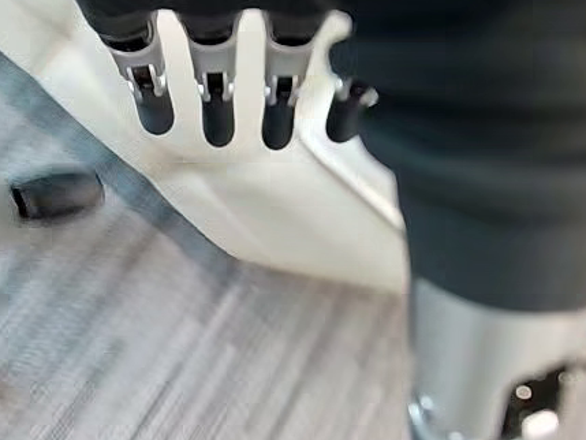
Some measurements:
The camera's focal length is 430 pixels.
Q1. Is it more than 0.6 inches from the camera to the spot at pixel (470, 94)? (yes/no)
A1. yes

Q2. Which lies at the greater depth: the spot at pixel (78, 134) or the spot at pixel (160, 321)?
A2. the spot at pixel (160, 321)

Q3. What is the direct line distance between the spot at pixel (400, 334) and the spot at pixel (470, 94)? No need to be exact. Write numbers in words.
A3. thirty-nine inches

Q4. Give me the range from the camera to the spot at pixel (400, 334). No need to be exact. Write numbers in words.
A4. thirty-eight inches

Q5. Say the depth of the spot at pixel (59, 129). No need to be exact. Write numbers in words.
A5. twenty-three inches

